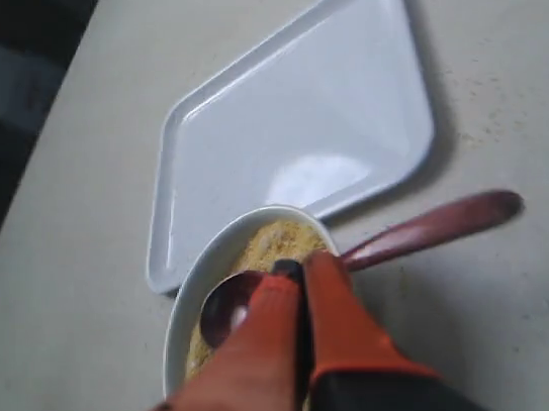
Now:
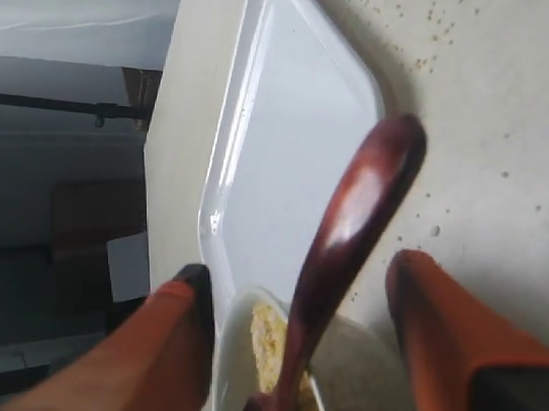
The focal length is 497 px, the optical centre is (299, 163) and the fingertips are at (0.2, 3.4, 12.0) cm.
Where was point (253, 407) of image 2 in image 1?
[243, 279]
